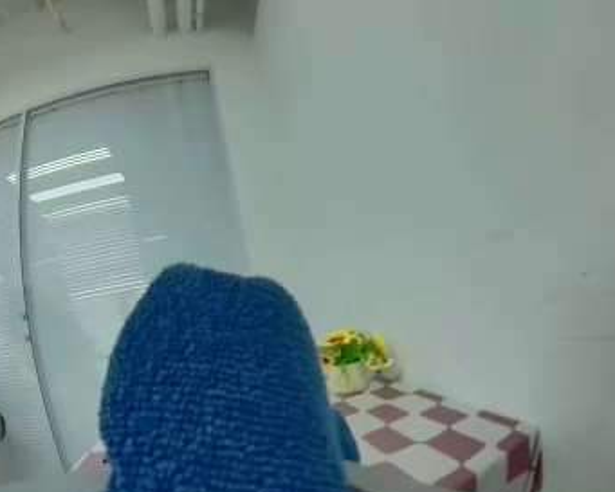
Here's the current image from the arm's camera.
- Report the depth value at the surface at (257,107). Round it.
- 141cm
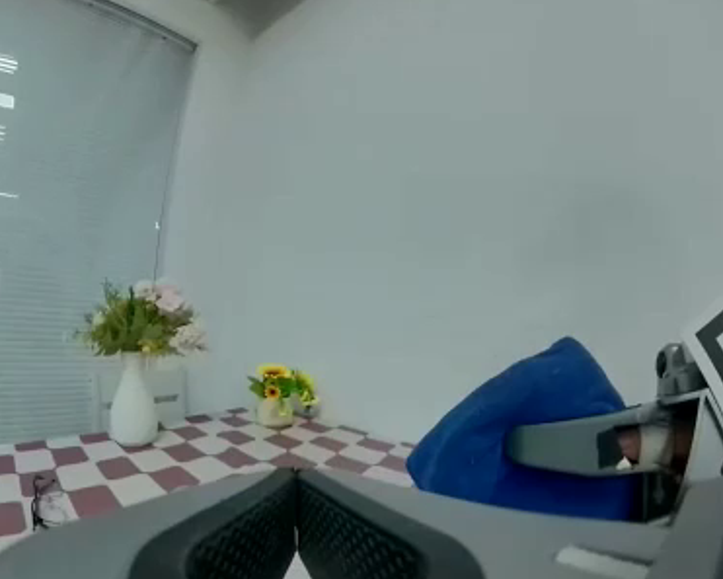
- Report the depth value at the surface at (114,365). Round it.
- 76cm
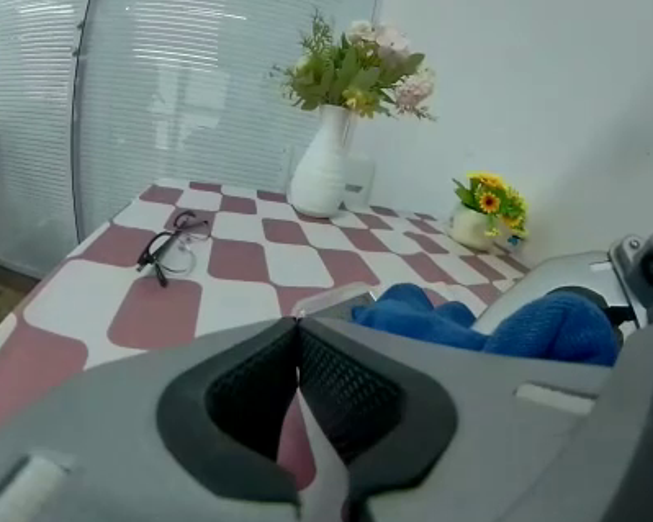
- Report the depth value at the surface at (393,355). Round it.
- 8cm
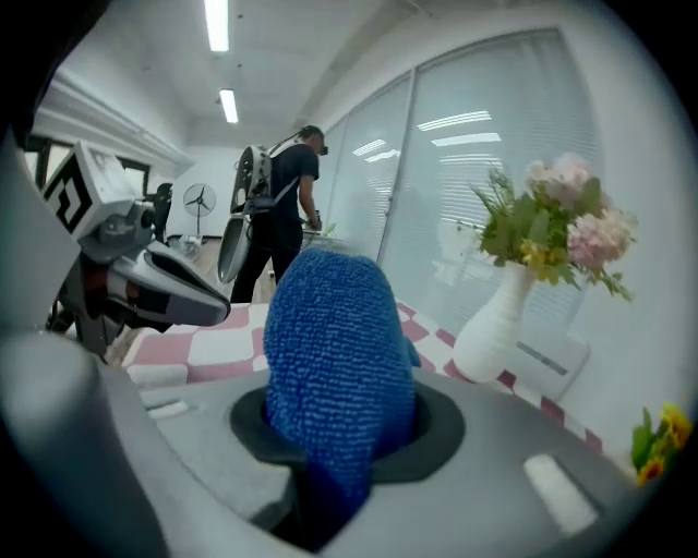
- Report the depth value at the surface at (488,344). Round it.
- 20cm
